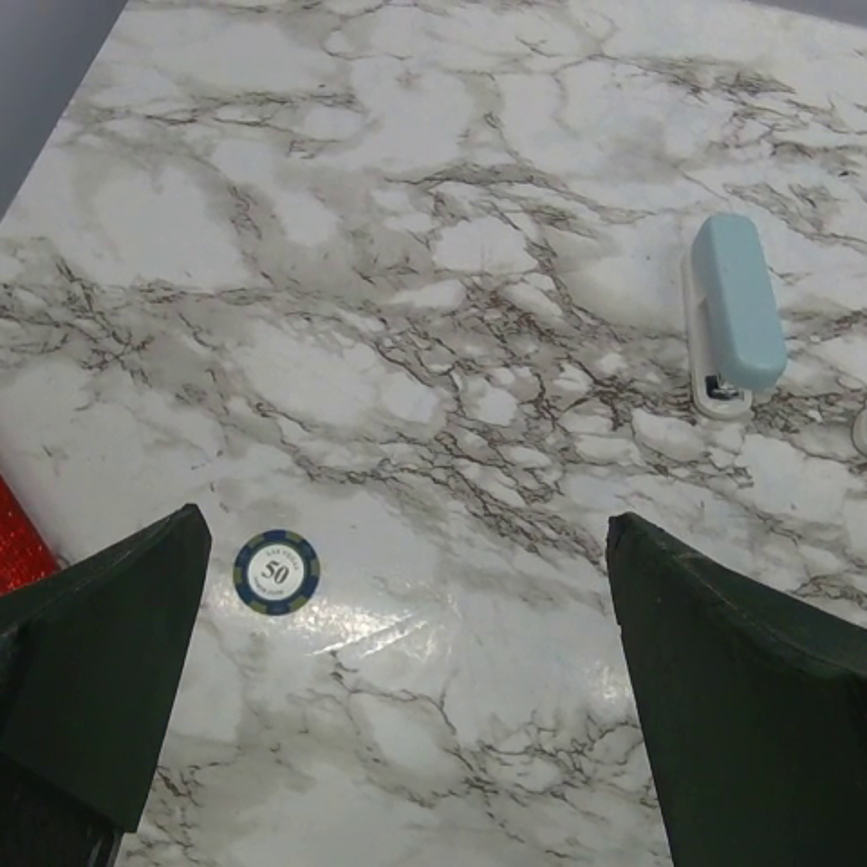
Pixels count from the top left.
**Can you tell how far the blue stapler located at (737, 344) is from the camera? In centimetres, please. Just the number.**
33.3

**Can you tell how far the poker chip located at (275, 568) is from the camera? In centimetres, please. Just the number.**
33.2

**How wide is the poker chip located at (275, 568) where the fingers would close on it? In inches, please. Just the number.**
1.6

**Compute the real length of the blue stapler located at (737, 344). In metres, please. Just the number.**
0.107

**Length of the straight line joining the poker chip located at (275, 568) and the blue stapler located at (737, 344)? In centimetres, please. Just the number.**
24.2

